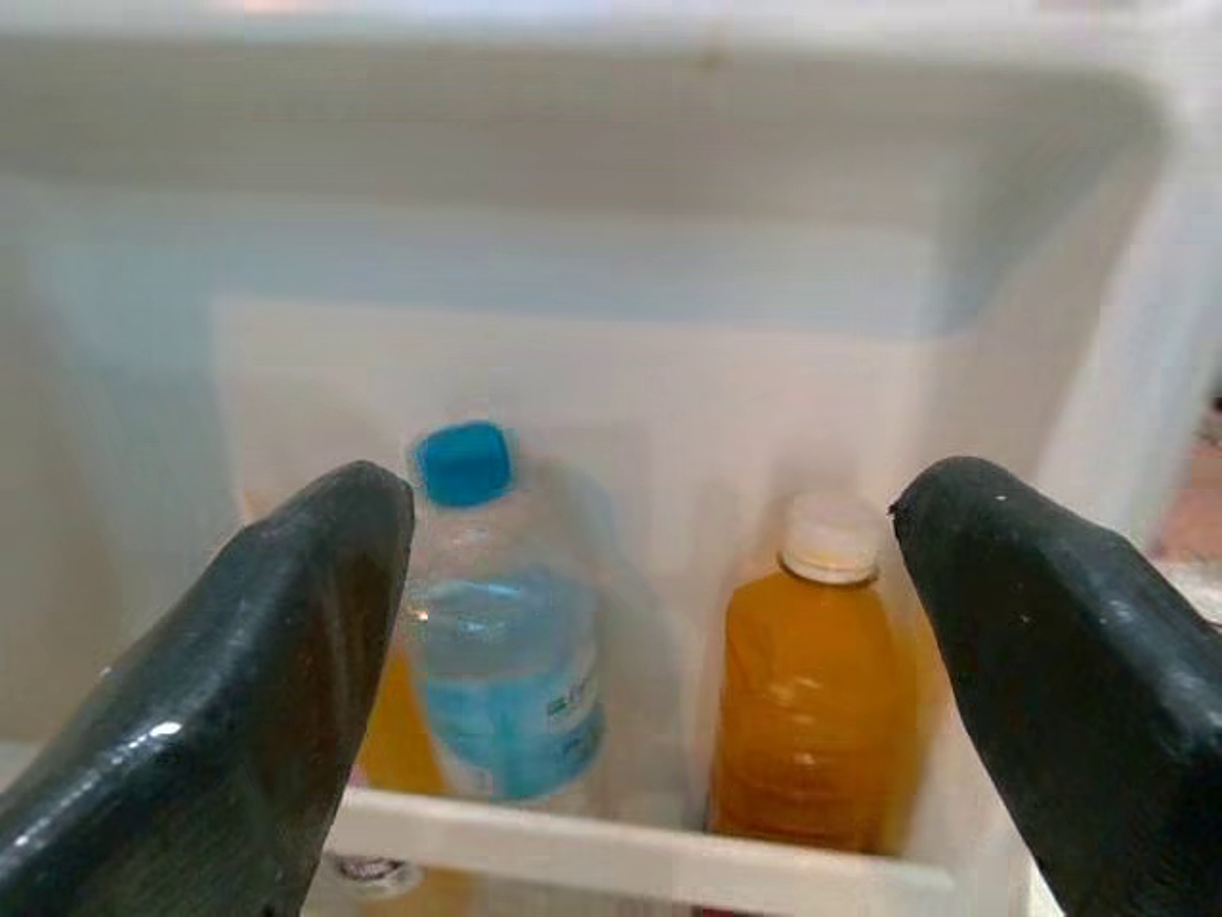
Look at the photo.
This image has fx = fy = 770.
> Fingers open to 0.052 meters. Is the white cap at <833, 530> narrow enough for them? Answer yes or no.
yes
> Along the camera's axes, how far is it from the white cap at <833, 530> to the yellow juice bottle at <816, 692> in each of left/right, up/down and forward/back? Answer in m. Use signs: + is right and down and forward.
[-0.004, 0.047, 0.002]
